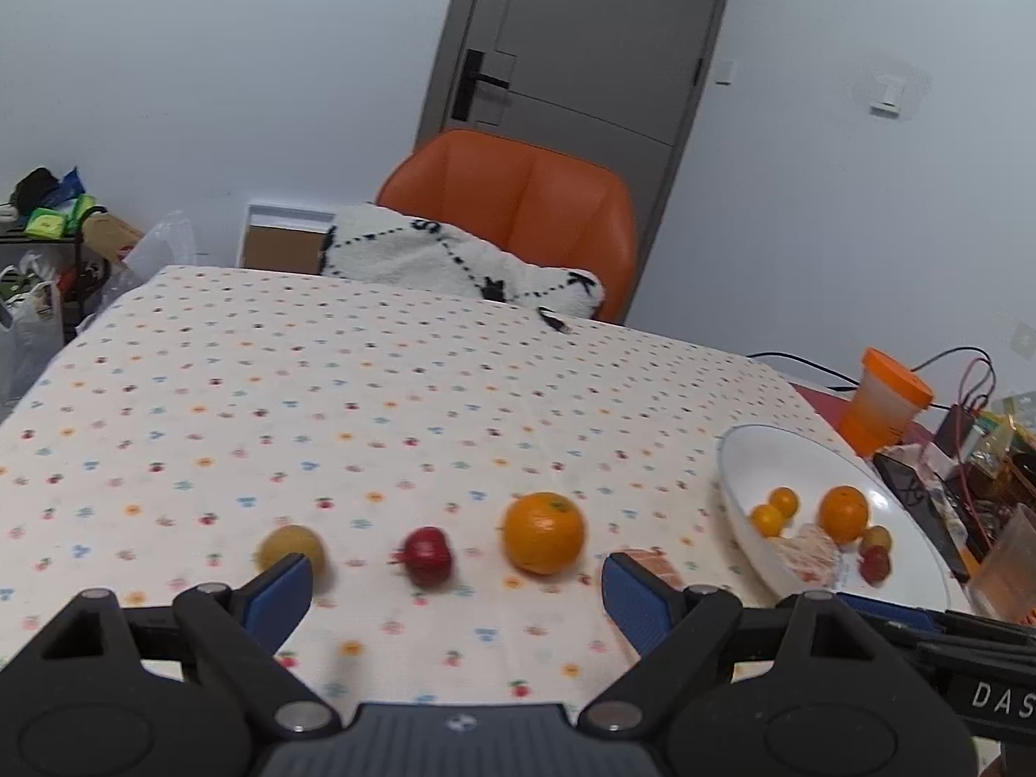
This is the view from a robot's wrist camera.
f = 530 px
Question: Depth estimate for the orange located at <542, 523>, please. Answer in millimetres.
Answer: 230

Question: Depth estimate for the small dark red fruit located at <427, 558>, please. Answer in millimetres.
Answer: 213

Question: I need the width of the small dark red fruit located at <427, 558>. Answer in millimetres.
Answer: 20

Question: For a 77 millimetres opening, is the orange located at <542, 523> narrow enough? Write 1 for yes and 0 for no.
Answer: 1

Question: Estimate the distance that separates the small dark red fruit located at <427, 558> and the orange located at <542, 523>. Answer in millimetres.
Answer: 53

